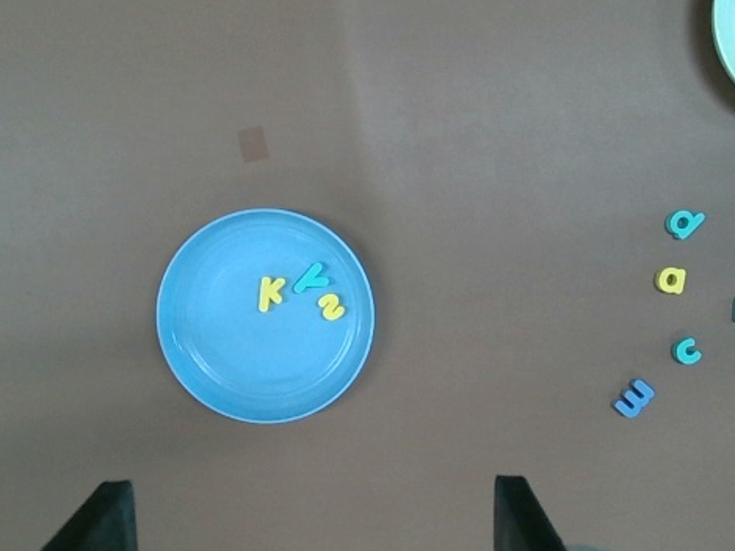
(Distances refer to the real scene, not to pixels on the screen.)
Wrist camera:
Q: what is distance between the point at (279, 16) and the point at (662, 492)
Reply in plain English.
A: Measured in 3D, the distance from the point at (279, 16) to the point at (662, 492) is 59 cm.
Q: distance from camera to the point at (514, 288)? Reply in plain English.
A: The point at (514, 288) is at a depth of 58 cm.
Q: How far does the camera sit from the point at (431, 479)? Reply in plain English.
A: The distance between the lens and the point at (431, 479) is 60 cm.
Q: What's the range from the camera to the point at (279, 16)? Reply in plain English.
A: The point at (279, 16) sits 55 cm from the camera.
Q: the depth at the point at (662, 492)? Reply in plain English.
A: In camera coordinates, the point at (662, 492) has a depth of 61 cm.
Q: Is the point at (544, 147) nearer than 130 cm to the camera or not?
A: Yes
